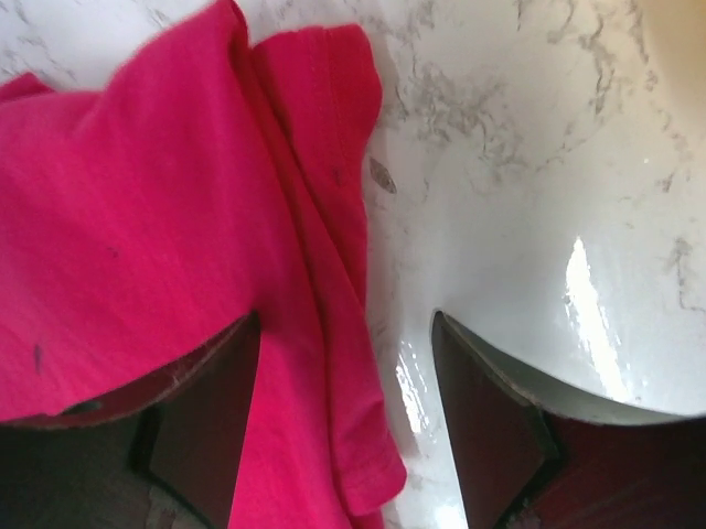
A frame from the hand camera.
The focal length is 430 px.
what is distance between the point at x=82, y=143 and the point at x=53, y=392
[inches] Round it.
5 inches or so.
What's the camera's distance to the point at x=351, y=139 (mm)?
Its depth is about 135 millimetres.
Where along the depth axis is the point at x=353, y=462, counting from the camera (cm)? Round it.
The depth is 15 centimetres.
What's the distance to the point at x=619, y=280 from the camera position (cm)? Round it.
Looks like 13 centimetres.
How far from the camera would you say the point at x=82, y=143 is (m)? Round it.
Estimated at 0.14 metres.
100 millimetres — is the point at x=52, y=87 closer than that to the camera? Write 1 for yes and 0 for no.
0
